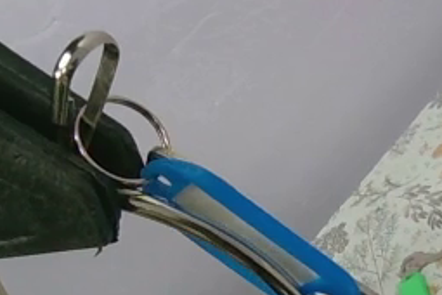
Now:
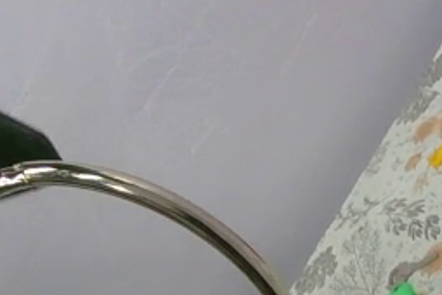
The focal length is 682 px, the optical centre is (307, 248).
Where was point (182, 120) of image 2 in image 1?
[211, 70]
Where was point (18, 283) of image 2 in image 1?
hidden
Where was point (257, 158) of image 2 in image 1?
[281, 121]
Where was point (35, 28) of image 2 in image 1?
out of view
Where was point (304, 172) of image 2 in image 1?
[326, 142]
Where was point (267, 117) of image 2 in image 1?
[298, 80]
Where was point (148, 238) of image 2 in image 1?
hidden
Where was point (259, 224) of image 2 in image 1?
[272, 189]
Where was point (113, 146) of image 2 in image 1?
[136, 87]
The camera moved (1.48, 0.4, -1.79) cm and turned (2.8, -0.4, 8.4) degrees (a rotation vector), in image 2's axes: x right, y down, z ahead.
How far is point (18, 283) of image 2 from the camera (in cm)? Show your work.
In image 1: hidden, so can't triangulate
Estimated depth ~ 67.7 cm
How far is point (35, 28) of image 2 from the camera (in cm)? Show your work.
In image 1: out of view, so can't triangulate
Estimated depth ~ 64.4 cm
